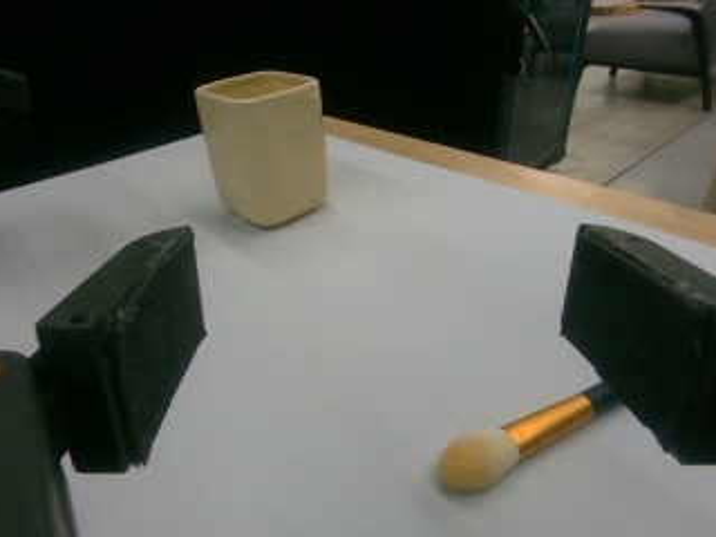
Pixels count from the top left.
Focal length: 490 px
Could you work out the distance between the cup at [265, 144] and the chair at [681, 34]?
Around 330.0cm.
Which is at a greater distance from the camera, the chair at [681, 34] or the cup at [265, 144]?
The chair is deeper.
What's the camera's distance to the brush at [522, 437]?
About 21.6cm from the camera.
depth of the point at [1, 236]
I'd estimate 44.0cm.
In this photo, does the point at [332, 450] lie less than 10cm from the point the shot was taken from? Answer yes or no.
no
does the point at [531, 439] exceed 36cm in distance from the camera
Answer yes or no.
no
